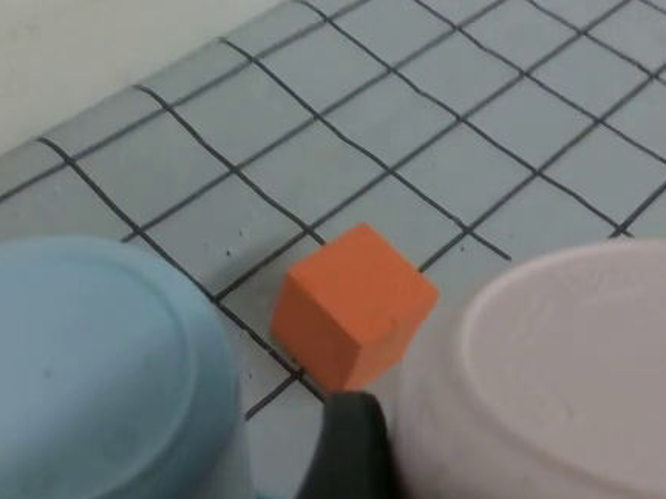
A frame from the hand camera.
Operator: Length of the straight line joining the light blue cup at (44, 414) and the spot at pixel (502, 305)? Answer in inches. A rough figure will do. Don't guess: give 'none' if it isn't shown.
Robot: 3 inches.
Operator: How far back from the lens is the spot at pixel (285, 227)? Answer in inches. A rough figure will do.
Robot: 18 inches.
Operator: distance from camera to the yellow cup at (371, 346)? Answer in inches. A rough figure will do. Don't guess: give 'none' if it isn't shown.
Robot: none
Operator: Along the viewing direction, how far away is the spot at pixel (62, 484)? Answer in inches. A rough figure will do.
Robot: 6 inches.
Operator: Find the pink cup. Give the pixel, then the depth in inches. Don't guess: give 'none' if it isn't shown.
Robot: (606, 414), 4 inches
